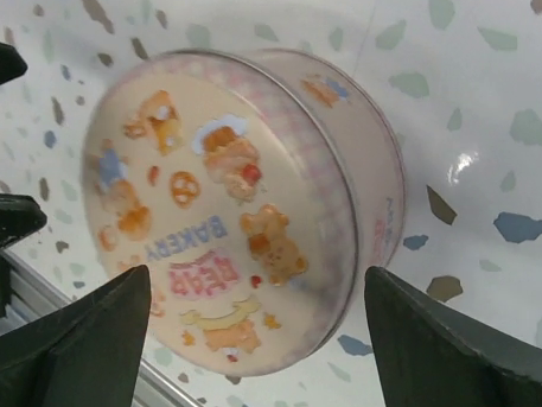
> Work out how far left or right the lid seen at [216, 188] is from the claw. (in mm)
It comes to 15 mm to the left.
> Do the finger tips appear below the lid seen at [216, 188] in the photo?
Yes.
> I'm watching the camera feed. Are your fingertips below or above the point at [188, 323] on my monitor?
In the frame, the fingertips are above the point at [188, 323].
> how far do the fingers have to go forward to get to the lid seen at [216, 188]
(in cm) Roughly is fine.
Estimated 3 cm.
